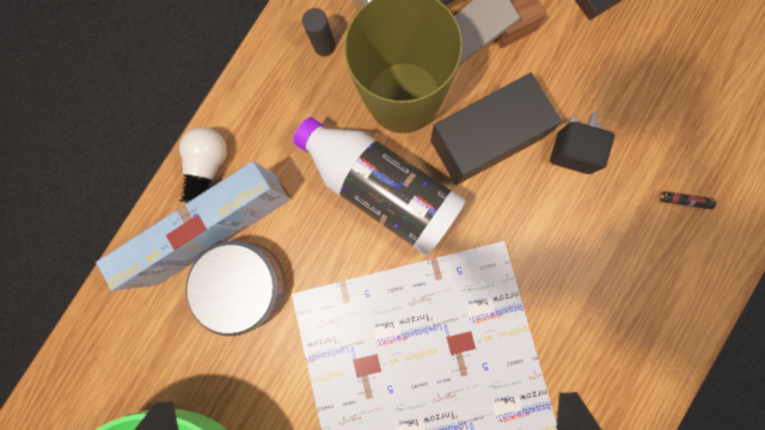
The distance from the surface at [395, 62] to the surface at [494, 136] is 131 millimetres.
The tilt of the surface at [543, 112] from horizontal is 0°.
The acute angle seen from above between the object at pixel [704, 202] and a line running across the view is 9°.
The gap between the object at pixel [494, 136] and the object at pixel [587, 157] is 10 millimetres.
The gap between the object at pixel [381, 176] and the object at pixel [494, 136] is 12 millimetres.
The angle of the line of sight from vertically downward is 7°.
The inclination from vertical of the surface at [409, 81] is 90°.
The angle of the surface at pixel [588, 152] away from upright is 89°.
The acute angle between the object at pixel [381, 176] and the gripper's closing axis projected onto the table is 37°.
